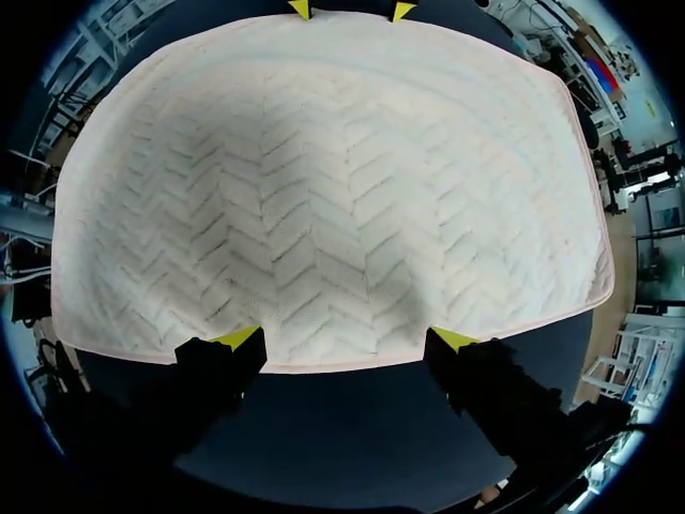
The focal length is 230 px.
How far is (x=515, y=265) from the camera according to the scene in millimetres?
132

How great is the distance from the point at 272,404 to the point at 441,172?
190mm

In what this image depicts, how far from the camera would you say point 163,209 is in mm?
119

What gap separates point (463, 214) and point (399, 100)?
9.5 centimetres

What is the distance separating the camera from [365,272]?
0.125 meters

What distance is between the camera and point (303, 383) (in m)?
0.122

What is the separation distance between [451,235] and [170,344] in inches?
8.03

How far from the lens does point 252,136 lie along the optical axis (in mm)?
125

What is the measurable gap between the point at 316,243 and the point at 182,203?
0.098 metres

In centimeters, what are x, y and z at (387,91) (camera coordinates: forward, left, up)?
(13.4, -3.0, 12.1)

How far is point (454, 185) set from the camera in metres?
0.132

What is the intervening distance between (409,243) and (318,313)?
0.214ft

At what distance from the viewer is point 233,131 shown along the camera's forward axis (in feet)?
0.409

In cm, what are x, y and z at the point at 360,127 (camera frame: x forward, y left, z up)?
(13.0, -0.8, 8.2)

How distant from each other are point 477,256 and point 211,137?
201 mm

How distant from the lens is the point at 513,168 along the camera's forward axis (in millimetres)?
138

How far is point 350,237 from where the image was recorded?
0.125 m

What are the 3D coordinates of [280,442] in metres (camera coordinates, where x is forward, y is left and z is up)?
(0.118, 0.049, -0.140)
